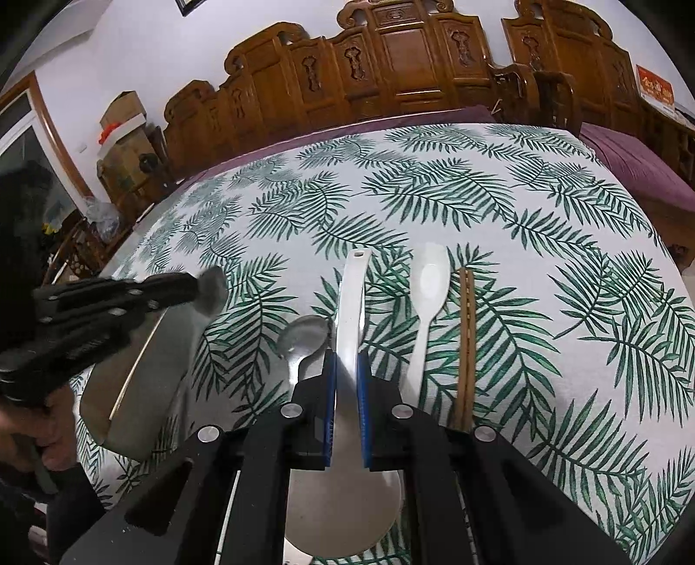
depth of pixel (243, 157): 126 centimetres
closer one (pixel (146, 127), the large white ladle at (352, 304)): The large white ladle at (352, 304)
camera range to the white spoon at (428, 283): 20 centimetres
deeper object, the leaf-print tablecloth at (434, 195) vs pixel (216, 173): Pixel (216, 173)
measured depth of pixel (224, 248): 37 centimetres
